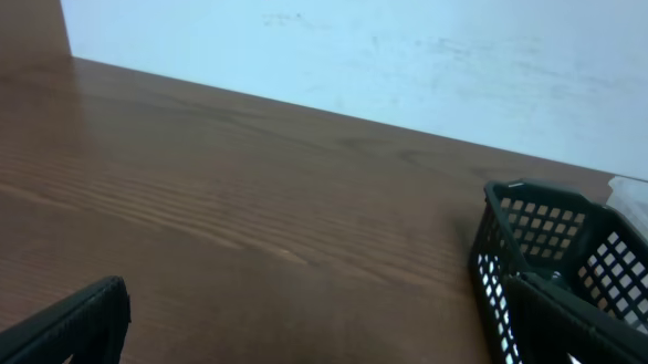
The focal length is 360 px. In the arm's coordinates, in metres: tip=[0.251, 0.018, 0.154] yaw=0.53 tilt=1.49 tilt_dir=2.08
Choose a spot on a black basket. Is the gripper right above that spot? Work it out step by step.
Black basket: at (553, 266)
Where the gripper would land: below the picture
Gap right in the picture: about 0.252 m
Gap up in the picture: about 0.191 m
Picture right, in the arm's axes = (cos(yaw), sin(yaw)) = (cos(0.53), sin(0.53)) = (0.863, 0.506)
Picture up, in the arm's axes = (-sin(yaw), cos(yaw)) = (-0.506, 0.863)
Move = gap right * picture right + gap up * picture up = 0.252 * (0.863, 0.506) + 0.191 * (-0.506, 0.863) = (0.121, 0.292) m
Goal = tip + move = (0.251, 0.018) + (0.121, 0.292) = (0.372, 0.310) m
Length of the move = sqrt(0.121^2 + 0.292^2) = 0.316 m
Lined up (within 0.02 m)? 0.316 >= 0.02, so no
